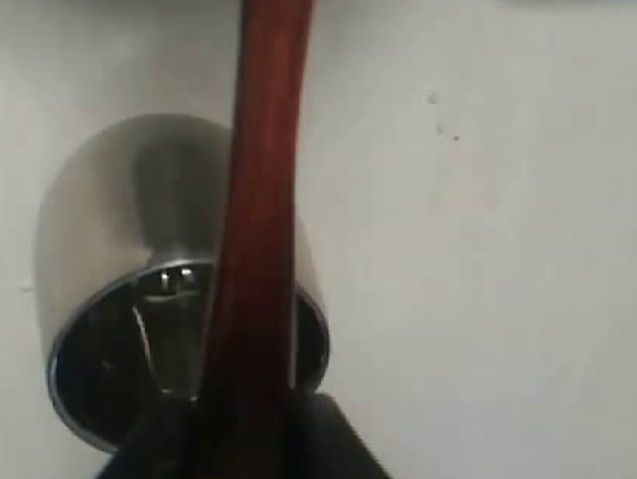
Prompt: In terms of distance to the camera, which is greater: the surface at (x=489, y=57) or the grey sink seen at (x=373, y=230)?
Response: I don't see any grey sink in this image.

Prompt: Estimate the camera's range to the surface at (x=87, y=404). Use centimetres.
Response: Close to 17.5 centimeters.

Prompt: I'd like to know the distance between the surface at (x=91, y=326) and the cup seen at (x=104, y=288). Use centimetres.
Response: Approximately 1.1 centimeters.

Prompt: which one closer to camera, the surface at (x=397, y=96) or the surface at (x=145, y=11)?
Response: I'd say the surface at (x=145, y=11).

